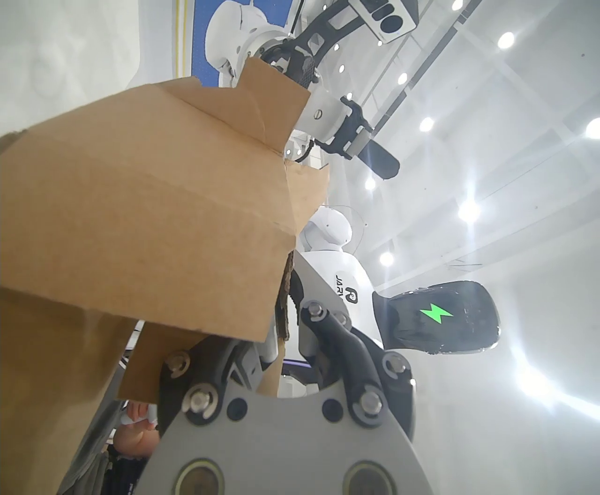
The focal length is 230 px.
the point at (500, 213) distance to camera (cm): 325.2
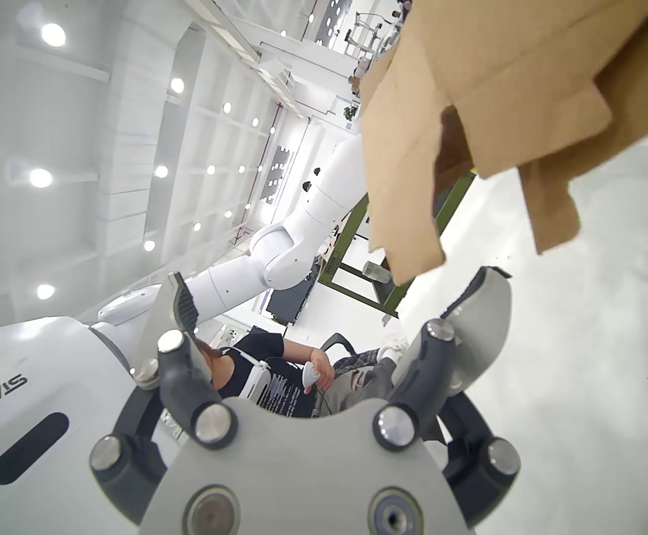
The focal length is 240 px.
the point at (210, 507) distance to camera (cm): 4.3
